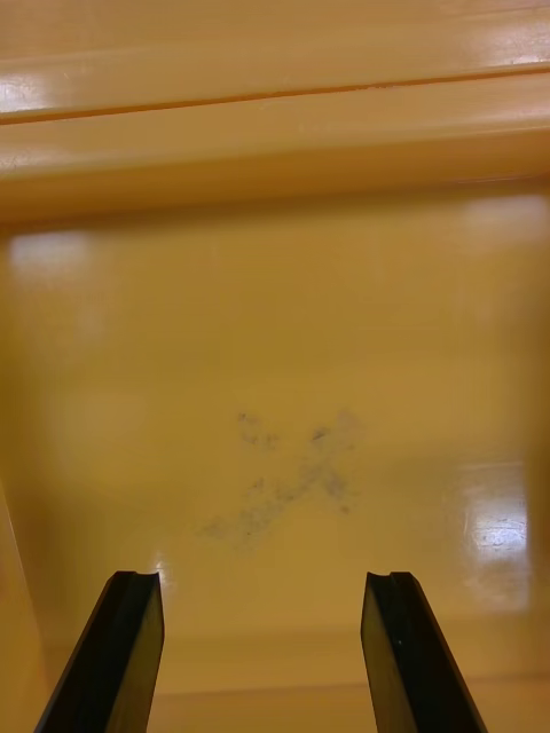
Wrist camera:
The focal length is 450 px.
please estimate depth for the yellow plastic bin seen at (276, 322)
Report lengths in mm. 205 millimeters, roughly.
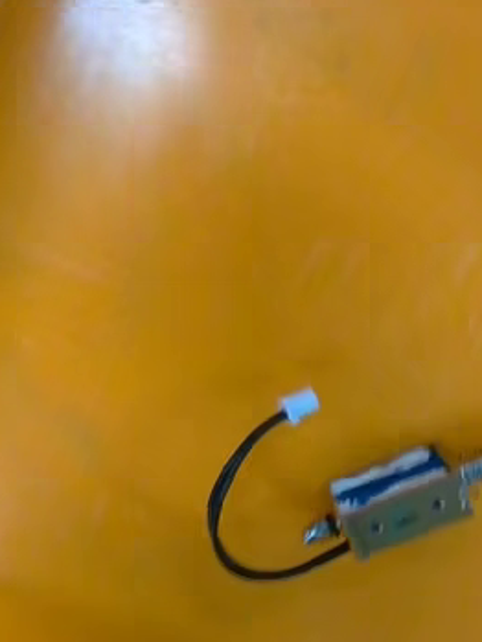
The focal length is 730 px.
please estimate depth for the short black lead seen at (216, 515)
Report lengths in mm. 181 millimeters, roughly.
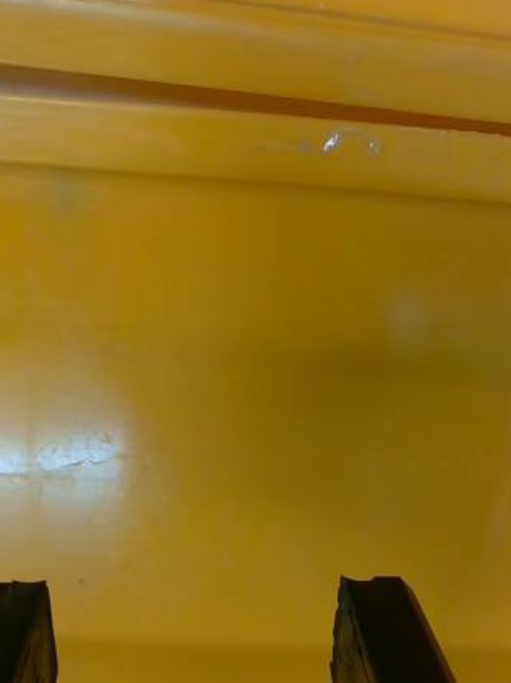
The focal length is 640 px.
please estimate depth for the yellow bin seen at (232, 364)
Report lengths in mm. 235 millimeters, roughly.
